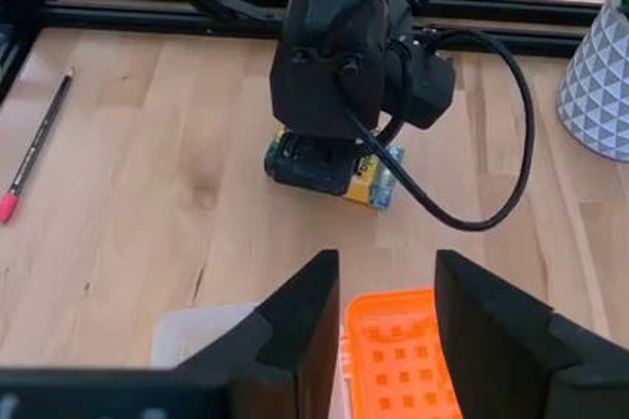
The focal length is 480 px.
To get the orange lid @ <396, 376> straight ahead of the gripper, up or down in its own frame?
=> down
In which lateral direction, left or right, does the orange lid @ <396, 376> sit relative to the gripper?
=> right
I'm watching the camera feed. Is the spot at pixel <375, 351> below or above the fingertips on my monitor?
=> below
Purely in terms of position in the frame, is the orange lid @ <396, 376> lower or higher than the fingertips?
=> lower
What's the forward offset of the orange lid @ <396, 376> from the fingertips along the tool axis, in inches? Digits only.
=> 7.3
